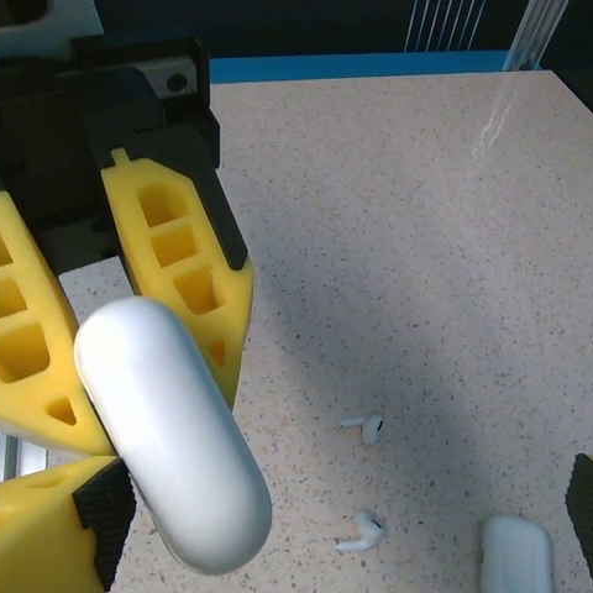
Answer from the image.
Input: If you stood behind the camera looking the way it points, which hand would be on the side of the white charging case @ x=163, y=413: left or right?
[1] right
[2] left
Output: [2]
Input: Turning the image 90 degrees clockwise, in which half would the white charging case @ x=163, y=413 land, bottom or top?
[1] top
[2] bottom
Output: [1]
